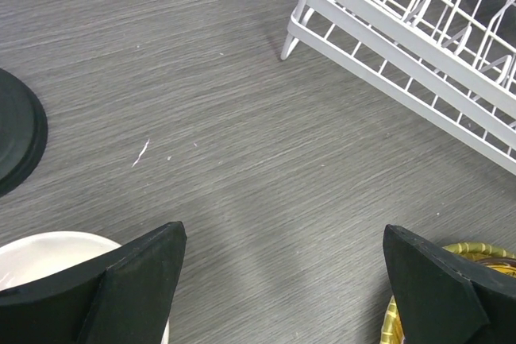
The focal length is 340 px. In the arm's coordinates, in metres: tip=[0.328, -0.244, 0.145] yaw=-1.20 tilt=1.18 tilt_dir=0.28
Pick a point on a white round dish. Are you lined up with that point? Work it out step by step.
White round dish: at (44, 253)
Going straight down, the gripper lands at: (250, 261)
Error right in the image: about -0.123 m
Error up in the image: about -0.002 m
Image right, in the arm's axes = (cos(yaw), sin(yaw)) = (cos(-1.20), sin(-1.20)) = (0.362, -0.932)
Image up, in the arm's axes = (-sin(yaw), cos(yaw)) = (0.932, 0.362)
Move = error right * image right + error up * image up = -0.123 * (0.362, -0.932) + (-0.002) * (0.932, 0.362) = (-0.046, 0.114) m
Target = tip + move = (0.328, -0.244) + (-0.046, 0.114) = (0.282, -0.130) m
Distance to move = sqrt((-0.046)^2 + 0.114^2) = 0.123 m
Lined up (within 0.02 m)? 0.123 >= 0.02, so no
